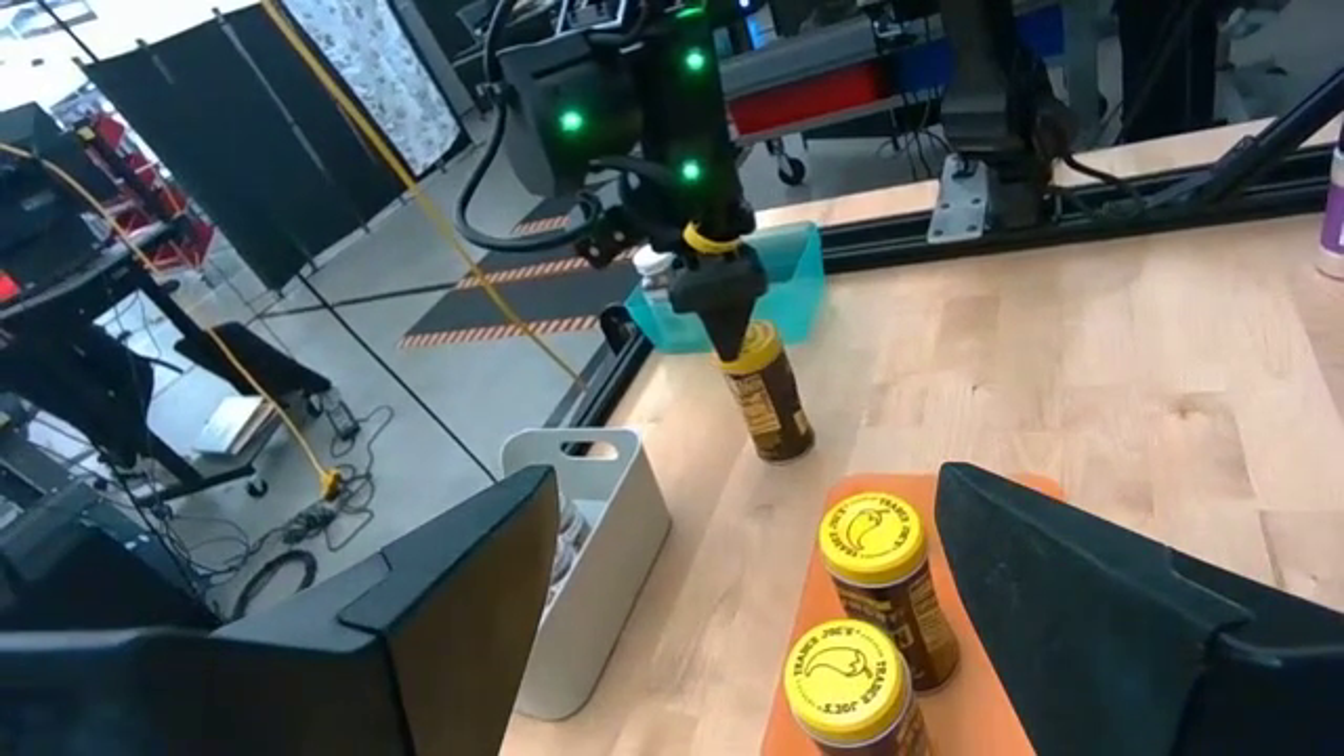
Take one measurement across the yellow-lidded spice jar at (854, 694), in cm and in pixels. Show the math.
Physical size: about 4.8 cm
Endpoints: (792, 712), (909, 679)
Size in pixels = sqrt((909 - 792)^2 + (712 - 679)^2) = 122 px
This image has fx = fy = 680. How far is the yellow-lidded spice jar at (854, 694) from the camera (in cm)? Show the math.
Distance from the camera = focal length * physical size / size in pixels = 680 * 4.8 / 122 = 26.8 cm
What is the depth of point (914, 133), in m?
2.76
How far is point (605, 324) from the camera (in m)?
0.79
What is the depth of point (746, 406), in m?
0.52
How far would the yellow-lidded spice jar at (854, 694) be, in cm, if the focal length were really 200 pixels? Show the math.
Distance from the camera = focal length * physical size / size in pixels = 200 * 4.8 / 122 = 7.9 cm
